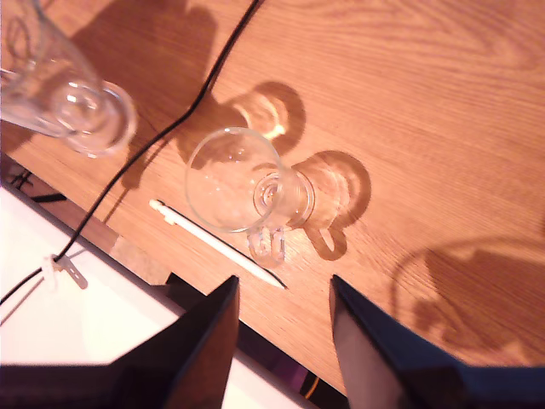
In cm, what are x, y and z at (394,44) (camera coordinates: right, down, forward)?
(9.6, -13.1, 31.8)

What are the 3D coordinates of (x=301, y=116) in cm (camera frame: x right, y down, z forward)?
(2.0, -7.7, 33.6)

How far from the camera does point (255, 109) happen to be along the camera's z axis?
34.9 centimetres

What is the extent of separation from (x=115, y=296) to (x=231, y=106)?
8.34 inches

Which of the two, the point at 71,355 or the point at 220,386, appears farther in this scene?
the point at 71,355

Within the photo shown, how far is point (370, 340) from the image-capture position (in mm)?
89

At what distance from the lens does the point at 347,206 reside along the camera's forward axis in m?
0.317

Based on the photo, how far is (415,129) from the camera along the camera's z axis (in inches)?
12.11

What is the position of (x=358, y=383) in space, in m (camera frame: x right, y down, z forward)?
(0.021, 0.046, 0.099)

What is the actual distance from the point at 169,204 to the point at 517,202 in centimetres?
28.8

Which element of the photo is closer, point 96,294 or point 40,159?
point 96,294

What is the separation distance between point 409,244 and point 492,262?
0.058 metres

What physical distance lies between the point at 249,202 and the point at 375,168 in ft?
0.360

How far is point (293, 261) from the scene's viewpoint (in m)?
0.326

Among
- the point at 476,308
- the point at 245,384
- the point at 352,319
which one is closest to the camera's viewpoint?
the point at 352,319

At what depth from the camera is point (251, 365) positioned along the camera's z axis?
0.340m

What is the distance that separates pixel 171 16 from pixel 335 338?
1.207 feet

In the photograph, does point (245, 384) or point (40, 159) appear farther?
point (40, 159)

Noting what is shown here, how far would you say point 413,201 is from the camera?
303mm

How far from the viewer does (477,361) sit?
0.280 meters

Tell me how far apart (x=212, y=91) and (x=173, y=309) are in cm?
20.7

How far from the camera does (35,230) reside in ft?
1.319

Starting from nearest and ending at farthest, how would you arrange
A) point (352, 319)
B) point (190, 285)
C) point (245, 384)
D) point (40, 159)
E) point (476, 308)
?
point (352, 319) < point (476, 308) < point (245, 384) < point (190, 285) < point (40, 159)
